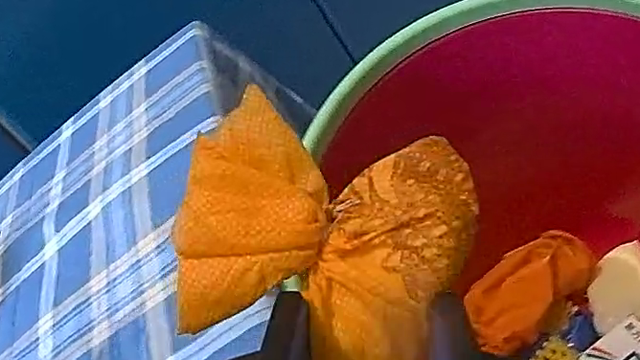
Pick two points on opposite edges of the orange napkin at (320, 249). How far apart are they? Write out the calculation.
True span ≈ 6.0 cm
Edges: (179, 210), (449, 286)
Apparent span = sqrt((449 - 179)^2 + (286 - 210)^2) = 280 px
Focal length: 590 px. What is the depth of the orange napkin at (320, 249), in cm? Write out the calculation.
Distance = focal length * true span / apparent span = 590 * 6.0 / 280 = 12.6 cm
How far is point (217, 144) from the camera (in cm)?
13.2
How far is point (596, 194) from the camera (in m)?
0.395
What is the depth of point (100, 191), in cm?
36.1
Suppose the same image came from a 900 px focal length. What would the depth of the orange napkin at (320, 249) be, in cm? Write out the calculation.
Distance = focal length * true span / apparent span = 900 * 6.0 / 280 = 19.3 cm
